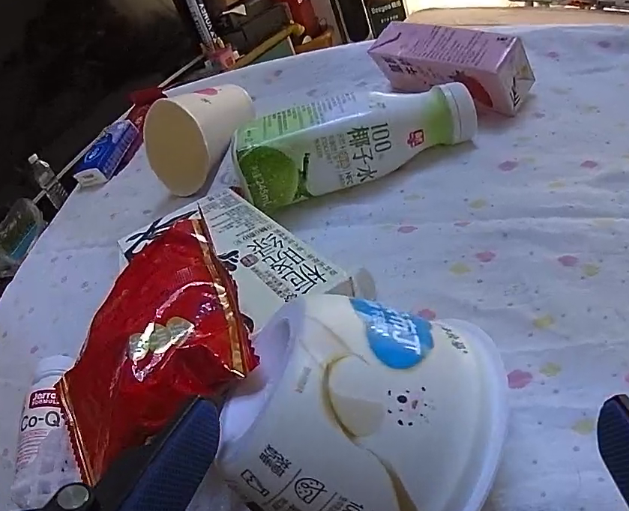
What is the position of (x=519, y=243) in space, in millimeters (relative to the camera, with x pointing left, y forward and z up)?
(-101, 213, 7)

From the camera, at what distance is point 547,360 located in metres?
0.17

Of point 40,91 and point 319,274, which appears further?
point 40,91

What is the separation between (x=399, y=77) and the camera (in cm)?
35.4

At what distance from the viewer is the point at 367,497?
0.312 feet

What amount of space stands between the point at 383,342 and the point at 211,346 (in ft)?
0.19

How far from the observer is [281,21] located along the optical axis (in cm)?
209.1

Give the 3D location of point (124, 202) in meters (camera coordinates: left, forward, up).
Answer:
(0.182, 0.410, 0.050)

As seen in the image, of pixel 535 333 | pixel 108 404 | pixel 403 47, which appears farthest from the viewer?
pixel 403 47

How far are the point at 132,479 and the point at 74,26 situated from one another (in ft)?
6.41

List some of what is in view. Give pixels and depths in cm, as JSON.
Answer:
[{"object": "bench", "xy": [598, 247], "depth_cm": 19.3}, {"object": "overturned bowl", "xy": [381, 442], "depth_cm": 9.7}]

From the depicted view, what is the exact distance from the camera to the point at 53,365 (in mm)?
219

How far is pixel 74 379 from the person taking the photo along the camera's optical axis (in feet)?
0.58

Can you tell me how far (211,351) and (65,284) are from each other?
0.28 m

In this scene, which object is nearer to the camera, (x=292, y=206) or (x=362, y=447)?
(x=362, y=447)

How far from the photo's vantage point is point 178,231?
0.607 feet

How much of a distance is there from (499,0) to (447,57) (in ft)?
8.22

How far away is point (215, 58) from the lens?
6.194 ft
